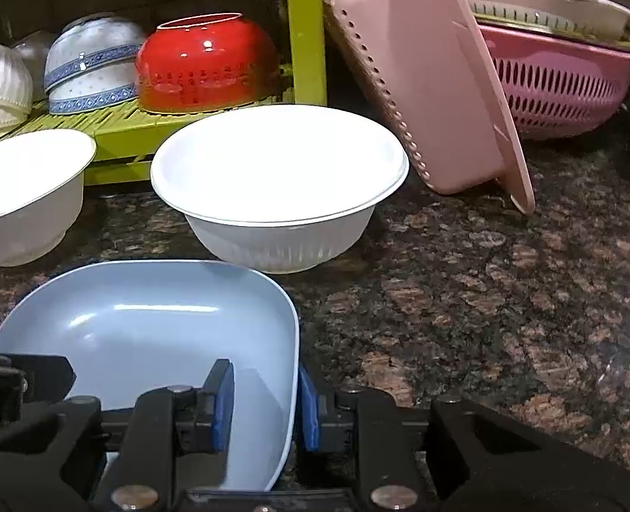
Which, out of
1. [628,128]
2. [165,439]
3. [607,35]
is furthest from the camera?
[628,128]

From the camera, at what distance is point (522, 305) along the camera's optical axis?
0.207 m

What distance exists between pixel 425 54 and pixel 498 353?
16.7 cm

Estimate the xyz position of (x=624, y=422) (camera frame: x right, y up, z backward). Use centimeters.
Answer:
(13.4, -6.9, -14.5)

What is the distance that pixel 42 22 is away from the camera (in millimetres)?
458

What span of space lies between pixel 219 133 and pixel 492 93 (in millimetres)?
157

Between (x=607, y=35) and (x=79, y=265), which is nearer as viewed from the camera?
(x=79, y=265)

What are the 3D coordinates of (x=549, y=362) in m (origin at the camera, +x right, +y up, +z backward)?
(0.107, -0.047, -0.176)

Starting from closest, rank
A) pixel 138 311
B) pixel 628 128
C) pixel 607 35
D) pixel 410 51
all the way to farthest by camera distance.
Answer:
pixel 138 311 → pixel 410 51 → pixel 607 35 → pixel 628 128

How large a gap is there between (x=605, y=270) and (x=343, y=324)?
16.9 centimetres

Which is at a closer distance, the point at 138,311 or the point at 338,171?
the point at 138,311

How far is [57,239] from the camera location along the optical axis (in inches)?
9.57

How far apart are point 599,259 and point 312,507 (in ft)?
0.844

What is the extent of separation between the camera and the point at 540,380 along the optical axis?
168 millimetres

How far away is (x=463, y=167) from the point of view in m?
0.279

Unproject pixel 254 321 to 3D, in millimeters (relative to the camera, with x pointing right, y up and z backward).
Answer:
(-24, -26, -174)

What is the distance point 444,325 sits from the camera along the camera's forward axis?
0.652 ft

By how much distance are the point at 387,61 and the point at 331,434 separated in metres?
0.213

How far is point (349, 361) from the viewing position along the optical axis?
18.2 centimetres

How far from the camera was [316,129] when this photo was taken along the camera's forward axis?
254mm

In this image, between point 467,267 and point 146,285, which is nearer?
point 146,285

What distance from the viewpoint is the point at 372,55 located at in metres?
0.237

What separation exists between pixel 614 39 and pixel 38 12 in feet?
2.204
